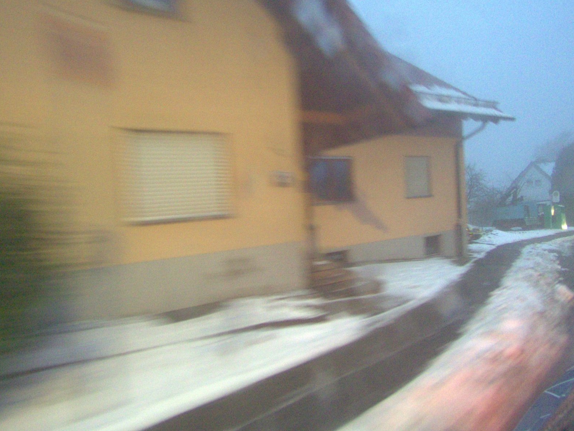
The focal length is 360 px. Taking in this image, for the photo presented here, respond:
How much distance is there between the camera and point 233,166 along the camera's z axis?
18.1 feet

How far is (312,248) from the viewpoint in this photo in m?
9.25

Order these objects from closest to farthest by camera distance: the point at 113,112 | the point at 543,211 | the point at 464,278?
the point at 113,112
the point at 464,278
the point at 543,211

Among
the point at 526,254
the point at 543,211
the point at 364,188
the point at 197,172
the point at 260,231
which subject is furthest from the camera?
the point at 543,211

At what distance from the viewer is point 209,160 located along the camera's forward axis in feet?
17.6

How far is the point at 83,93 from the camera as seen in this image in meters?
2.39

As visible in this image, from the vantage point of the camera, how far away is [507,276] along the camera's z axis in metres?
8.08

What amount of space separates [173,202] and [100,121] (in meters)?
1.38

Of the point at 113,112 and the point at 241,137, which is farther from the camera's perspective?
the point at 241,137

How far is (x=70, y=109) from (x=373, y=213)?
8.10 meters

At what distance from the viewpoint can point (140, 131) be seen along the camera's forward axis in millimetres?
4838

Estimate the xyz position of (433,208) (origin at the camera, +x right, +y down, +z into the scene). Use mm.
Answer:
(4655, -227, 11828)

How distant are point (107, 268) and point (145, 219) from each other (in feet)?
2.53

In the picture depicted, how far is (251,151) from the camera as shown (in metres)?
5.64

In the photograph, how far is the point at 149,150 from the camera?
16.1 feet

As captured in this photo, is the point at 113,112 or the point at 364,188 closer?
the point at 113,112

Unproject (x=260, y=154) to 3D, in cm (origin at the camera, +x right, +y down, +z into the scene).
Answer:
(-43, -94, 574)

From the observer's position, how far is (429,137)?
1171cm

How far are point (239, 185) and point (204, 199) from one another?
58 centimetres

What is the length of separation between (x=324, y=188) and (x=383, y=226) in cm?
235

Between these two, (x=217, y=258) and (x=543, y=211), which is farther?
(x=543, y=211)

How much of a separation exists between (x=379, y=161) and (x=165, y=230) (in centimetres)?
732

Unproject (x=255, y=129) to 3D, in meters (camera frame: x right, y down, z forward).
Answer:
(-0.51, -1.32, 5.68)
